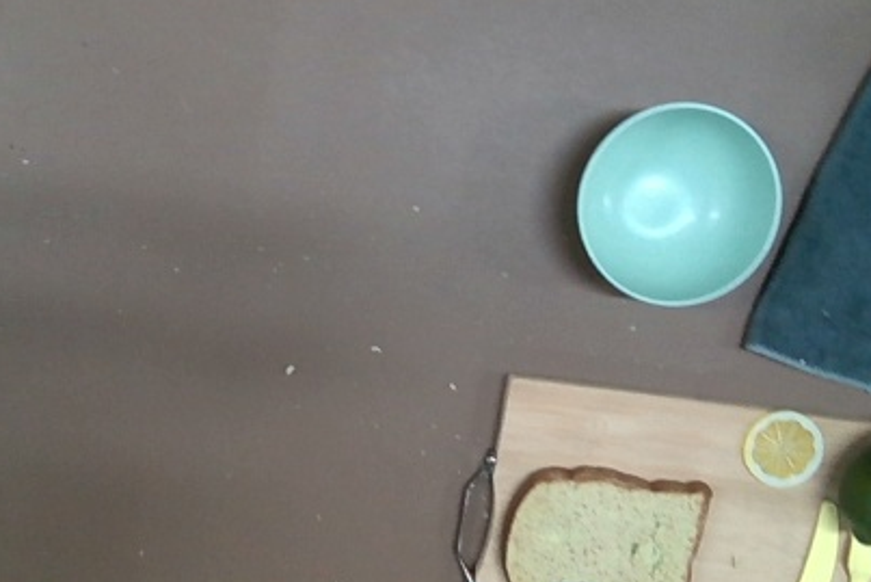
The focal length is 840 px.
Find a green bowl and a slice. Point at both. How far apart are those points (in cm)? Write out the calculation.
Green bowl: pixel (679, 206), depth ≈ 58.9 cm
Slice: pixel (610, 531), depth ≈ 62.8 cm
Gap in the image plane ≈ 24.3 cm
Depth gap = 62.8 − 58.9 = 3.9 cm
Distance = √(gap in the image plane² + depth gap²) = √(24.3² + 3.9²) = 24.6 cm
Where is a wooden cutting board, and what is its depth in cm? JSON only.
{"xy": [653, 438], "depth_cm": 61.6}
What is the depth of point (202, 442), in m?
0.642
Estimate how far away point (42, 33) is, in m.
0.597
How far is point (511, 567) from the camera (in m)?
0.626
